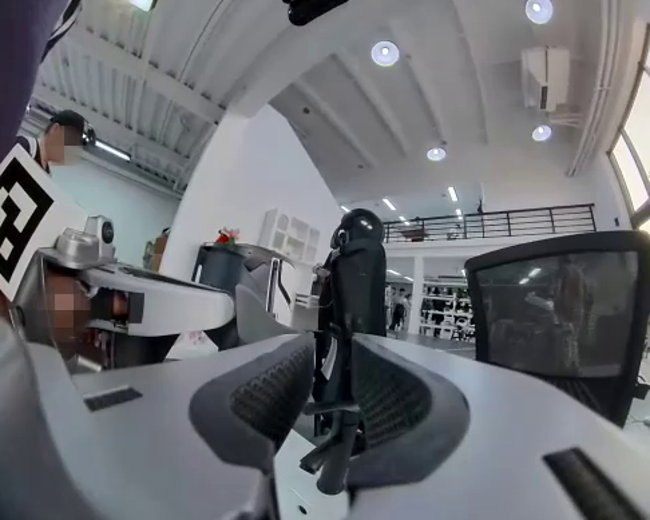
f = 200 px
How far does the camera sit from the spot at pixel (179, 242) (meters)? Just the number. 1.36
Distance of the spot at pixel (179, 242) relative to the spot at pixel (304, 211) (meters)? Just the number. 2.25
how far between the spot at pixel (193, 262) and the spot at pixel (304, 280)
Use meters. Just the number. 1.80
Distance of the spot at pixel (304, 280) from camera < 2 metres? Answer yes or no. No.
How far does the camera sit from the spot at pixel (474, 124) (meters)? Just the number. 3.53
